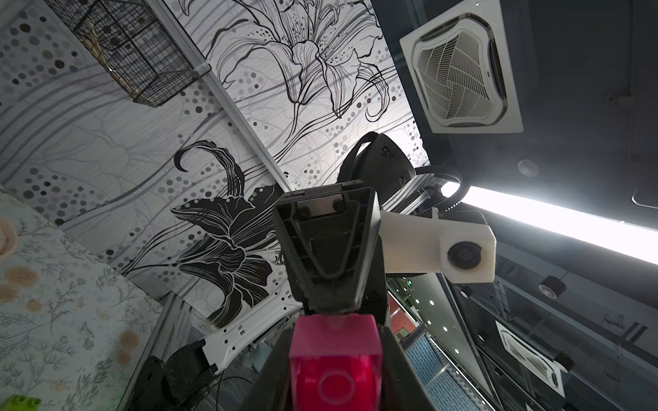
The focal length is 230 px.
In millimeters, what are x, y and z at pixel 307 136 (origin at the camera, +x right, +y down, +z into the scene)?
(-83, -213, 750)

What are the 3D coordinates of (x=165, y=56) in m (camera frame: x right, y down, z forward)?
(-0.395, -0.331, 0.545)

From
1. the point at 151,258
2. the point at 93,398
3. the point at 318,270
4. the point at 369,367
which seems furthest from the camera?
the point at 151,258

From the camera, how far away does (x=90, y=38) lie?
0.486m

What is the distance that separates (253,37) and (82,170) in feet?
1.671

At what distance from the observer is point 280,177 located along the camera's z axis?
74.6 centimetres

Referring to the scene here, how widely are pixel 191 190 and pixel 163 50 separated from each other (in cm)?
32.0

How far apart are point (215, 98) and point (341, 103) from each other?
377mm

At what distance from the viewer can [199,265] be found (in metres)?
0.718

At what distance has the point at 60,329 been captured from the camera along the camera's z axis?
1.370 ft

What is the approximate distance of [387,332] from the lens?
3.47 inches

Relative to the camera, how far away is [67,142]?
52.3 centimetres

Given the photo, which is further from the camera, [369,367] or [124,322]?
[124,322]

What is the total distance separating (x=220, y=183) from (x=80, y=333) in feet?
1.338

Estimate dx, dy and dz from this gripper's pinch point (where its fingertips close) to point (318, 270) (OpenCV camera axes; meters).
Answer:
(-0.007, -0.021, 0.019)

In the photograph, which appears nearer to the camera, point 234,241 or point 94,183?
point 94,183

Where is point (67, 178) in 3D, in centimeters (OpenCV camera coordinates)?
(-61.7, -6.1, 53.7)

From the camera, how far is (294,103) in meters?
0.702

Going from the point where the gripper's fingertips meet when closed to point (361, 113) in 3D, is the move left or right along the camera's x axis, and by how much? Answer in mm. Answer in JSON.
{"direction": "right", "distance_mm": 99}

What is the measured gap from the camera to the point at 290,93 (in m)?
0.687

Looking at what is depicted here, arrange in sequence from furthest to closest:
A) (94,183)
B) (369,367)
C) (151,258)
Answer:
(151,258), (94,183), (369,367)

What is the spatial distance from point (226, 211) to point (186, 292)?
27.0 centimetres

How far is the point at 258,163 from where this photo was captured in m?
0.725

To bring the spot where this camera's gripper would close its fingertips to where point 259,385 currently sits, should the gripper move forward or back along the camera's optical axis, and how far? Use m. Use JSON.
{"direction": "back", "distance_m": 0.031}

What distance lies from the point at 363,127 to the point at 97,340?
864 millimetres

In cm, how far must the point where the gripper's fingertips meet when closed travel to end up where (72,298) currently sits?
66.7

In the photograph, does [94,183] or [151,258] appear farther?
[151,258]
